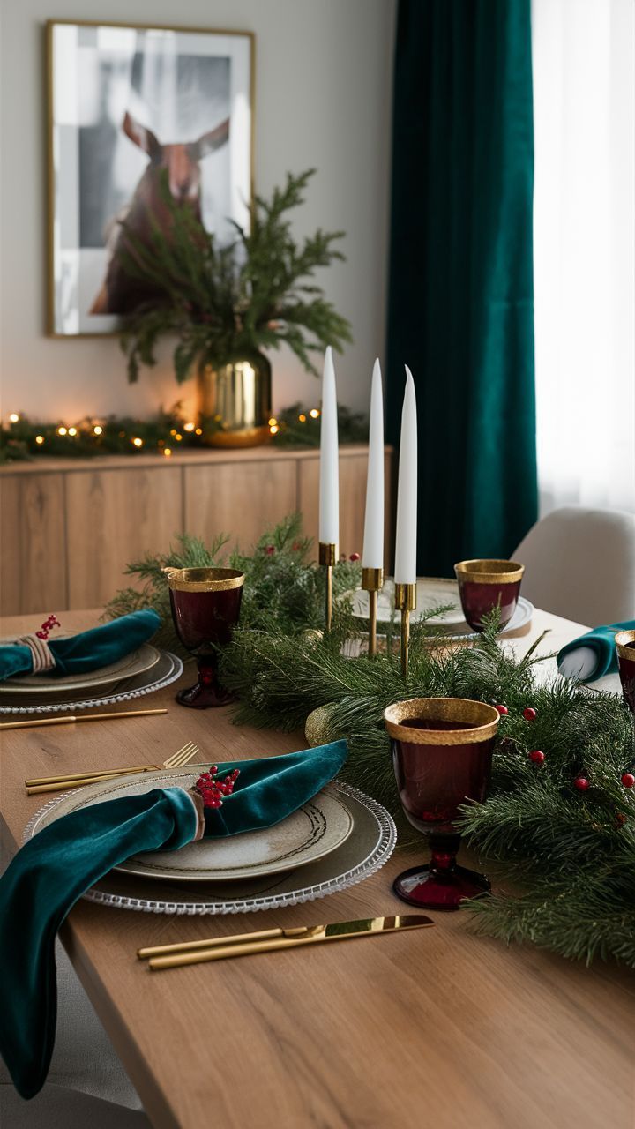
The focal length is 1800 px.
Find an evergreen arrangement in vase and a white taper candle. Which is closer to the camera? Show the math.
Evergreen arrangement in vase: at (232, 287), depth ≈ 457.3 cm
White taper candle: at (406, 490), depth ≈ 190.6 cm
Compare the depths: 190.6 < 457.3
Closer: white taper candle
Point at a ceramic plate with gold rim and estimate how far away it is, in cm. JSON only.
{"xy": [230, 849], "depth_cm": 169.0}
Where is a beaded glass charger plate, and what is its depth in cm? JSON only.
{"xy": [259, 889], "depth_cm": 163.0}
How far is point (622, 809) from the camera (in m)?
1.612
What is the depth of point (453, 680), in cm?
191.7
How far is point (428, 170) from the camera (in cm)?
480.8
